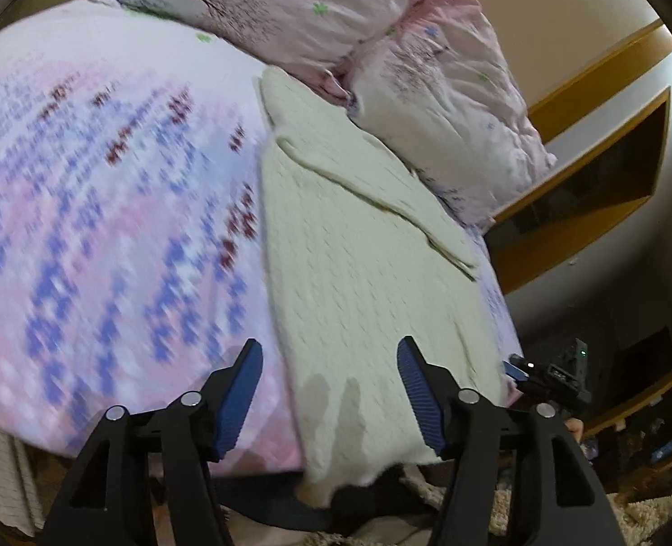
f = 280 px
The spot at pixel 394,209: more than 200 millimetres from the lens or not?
Yes
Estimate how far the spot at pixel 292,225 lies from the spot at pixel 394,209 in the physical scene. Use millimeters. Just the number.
180
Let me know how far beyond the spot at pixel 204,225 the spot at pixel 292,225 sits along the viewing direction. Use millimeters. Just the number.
53
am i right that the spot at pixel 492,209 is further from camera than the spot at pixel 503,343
Yes
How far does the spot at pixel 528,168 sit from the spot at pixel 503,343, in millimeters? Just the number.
437
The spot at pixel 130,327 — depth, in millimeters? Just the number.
90
